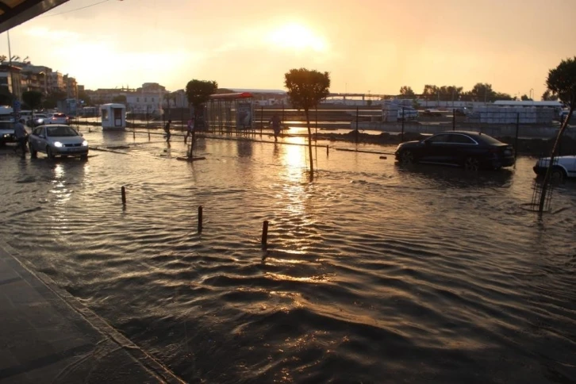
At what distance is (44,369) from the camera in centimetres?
437

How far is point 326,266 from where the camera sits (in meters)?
7.48

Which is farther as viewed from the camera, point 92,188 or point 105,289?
point 92,188

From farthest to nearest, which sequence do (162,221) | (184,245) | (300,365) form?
1. (162,221)
2. (184,245)
3. (300,365)

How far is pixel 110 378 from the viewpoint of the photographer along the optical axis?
4.30 m

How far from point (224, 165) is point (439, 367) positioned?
17.1 metres

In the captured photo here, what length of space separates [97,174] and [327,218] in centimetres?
1072

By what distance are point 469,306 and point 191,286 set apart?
3485 mm

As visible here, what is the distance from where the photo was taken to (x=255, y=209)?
38.3ft

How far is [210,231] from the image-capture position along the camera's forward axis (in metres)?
9.62

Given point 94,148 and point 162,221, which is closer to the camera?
point 162,221

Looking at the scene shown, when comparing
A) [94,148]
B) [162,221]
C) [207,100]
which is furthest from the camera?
[207,100]

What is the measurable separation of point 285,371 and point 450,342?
175 centimetres

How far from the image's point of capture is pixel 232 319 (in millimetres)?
5625

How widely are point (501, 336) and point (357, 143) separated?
2777 centimetres

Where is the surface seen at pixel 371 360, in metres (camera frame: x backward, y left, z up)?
(-4.73, -0.78, -1.58)

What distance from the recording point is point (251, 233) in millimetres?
9422

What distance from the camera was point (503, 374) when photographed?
447 centimetres

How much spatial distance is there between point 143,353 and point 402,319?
9.14ft

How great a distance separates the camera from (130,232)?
9.60 m

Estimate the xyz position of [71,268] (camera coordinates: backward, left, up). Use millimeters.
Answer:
(-7488, 3205, -1135)

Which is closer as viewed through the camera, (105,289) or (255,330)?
(255,330)

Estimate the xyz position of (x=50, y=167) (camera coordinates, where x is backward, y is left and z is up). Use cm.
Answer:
(-2014, 947, 96)
